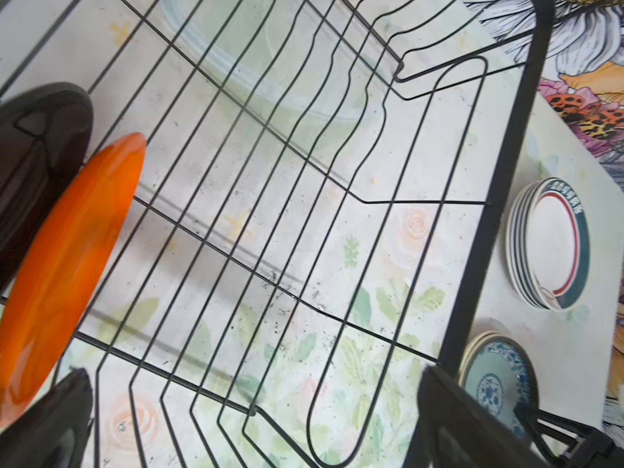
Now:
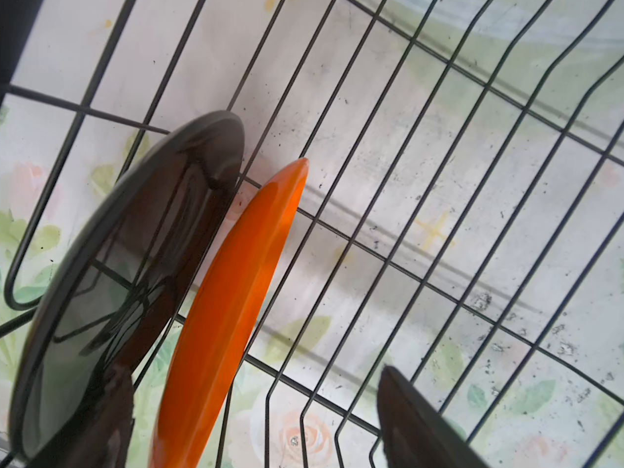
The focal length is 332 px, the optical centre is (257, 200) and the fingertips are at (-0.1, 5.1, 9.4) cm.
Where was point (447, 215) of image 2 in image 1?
[244, 212]
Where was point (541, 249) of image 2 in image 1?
[296, 237]
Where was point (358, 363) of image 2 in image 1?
[182, 338]
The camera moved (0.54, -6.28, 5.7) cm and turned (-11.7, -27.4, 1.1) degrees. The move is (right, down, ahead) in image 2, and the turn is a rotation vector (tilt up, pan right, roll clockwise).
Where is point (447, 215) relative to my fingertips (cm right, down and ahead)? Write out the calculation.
Same point in image 1: (244, 212)
Lens distortion: small
With the camera's turn undone = (244, 212) rotated by (11.7, 27.4, -1.1) degrees = (414, 139)
Disparity in y = 139 - 215 = -76 px
Pixels from centre = 139 - 200 = -61 px
Depth = (focal length * move down - pixels from centre * move ahead) / disparity = (332 * (-6.28) - (-61) * 5.7) / (-76) = (-2084.96 - (-347.7)) / (-76) = -1737.26 / (-76) = 22.9 cm
Right of the camera = (x - centre x) * depth / focal length = (447 - 257) * 22.9 / 332 = 13.1 cm
Down from the camera = (y - centre y) * depth / focal length = (215 - 200) * 22.9 / 332 = 1.0 cm
From the fingertips = (right, down, depth) - fingertips = (13.1, 1.0, 22.9) - (-0.1, 5.1, 9.4) = (13.2, -4.1, 13.5) cm
Between the fingers? no
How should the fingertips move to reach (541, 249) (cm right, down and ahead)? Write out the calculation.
Same point in image 1: (296, 237)
Lens distortion: small
With the camera's turn undone = (296, 237) rotated by (11.7, 27.4, -1.1) degrees = (482, 165)
Disparity in y = 165 - 249 = -84 px
Pixels from centre = 165 - 200 = -35 px
Depth = (focal length * move down - pixels from centre * move ahead) / disparity = (332 * (-6.28) - (-35) * 5.7) / (-84) = (-2084.96 - (-199.5)) / (-84) = -1885.46 / (-84) = 22.4 cm
Right of the camera: about 19.2 cm
Down from the camera: about 3.1 cm
From the fingertips = (right, down, depth) - fingertips = (19.2, 3.1, 22.4) - (-0.1, 5.1, 9.4) = (19.3, -2.0, 13.0) cm
Between the fingers? no
